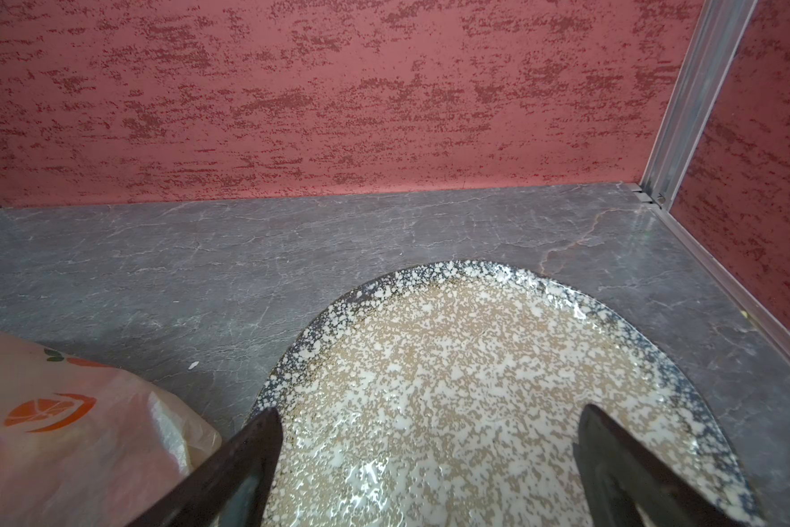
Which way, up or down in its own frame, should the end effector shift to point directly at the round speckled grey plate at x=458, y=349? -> down
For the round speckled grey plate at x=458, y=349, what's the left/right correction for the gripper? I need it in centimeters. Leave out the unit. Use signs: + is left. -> -2.4
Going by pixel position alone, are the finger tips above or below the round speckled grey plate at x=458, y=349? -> below
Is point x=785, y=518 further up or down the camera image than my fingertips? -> down
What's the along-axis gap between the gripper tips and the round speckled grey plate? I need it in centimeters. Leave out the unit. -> 11.4
